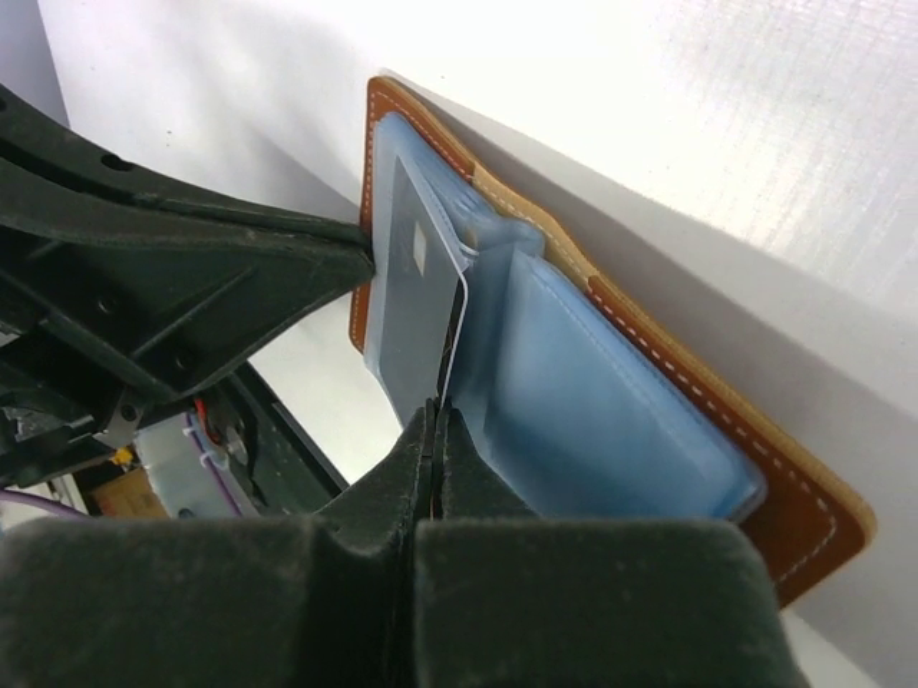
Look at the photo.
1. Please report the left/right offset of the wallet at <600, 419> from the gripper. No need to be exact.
right 32 mm
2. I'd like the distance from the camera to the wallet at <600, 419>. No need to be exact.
107 mm
